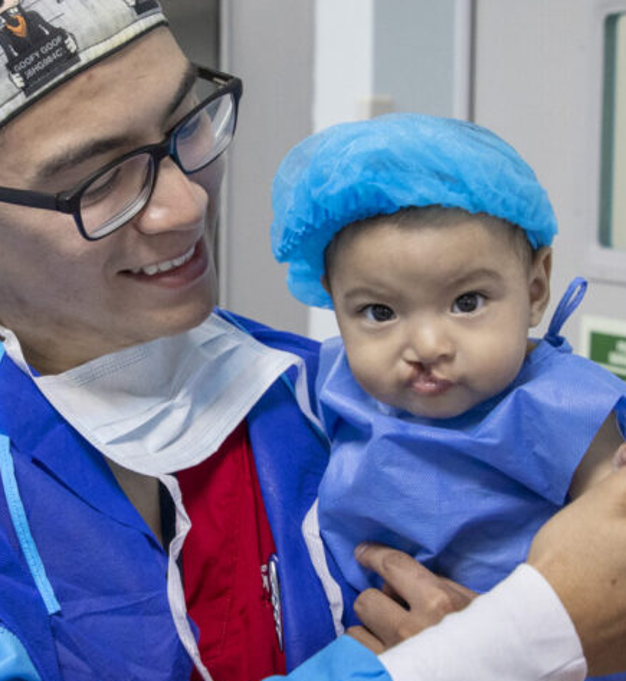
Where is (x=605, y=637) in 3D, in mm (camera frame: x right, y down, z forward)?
(193, 196, 926)

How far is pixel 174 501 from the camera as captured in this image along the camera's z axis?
111 centimetres

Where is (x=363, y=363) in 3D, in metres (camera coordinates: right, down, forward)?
(0.04, 0.02, 1.19)

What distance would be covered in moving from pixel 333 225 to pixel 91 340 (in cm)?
23

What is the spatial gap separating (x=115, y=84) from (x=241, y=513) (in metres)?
0.35

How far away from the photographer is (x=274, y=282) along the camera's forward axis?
3.14m

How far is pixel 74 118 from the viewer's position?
41.4 inches

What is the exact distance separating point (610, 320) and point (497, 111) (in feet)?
1.80

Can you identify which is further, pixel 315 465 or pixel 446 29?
pixel 446 29

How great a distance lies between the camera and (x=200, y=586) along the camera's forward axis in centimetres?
109

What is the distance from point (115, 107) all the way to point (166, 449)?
27 cm

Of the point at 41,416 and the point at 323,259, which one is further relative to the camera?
the point at 323,259

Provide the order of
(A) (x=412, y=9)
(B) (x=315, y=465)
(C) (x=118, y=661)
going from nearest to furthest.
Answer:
(C) (x=118, y=661), (B) (x=315, y=465), (A) (x=412, y=9)

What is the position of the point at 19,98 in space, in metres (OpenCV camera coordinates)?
(-0.22, -0.18, 1.05)

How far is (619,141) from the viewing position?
2.47 m

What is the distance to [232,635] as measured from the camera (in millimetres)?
1077

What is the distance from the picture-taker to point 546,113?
2.66m

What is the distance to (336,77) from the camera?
2.96 m

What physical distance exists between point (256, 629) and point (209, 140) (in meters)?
0.39

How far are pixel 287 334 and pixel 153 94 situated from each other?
1.17 ft

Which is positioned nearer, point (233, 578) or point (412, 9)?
point (233, 578)

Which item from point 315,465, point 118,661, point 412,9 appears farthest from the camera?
point 412,9

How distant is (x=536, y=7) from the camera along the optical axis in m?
2.71
